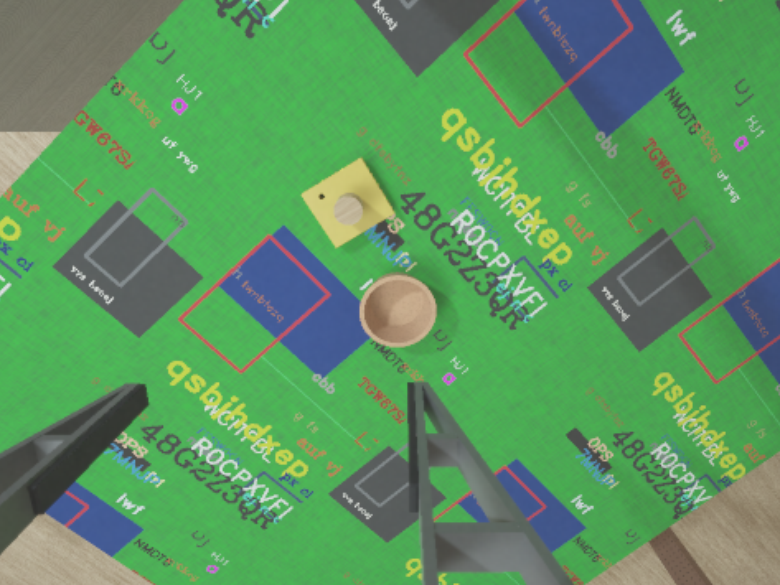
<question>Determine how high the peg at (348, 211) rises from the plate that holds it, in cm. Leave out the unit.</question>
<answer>2.5</answer>
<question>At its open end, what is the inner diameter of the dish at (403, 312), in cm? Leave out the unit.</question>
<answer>6.2</answer>
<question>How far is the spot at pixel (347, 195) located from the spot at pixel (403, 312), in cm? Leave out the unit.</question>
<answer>13.2</answer>
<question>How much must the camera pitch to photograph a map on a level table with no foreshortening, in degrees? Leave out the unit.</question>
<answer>20</answer>
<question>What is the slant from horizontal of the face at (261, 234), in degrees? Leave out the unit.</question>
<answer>0</answer>
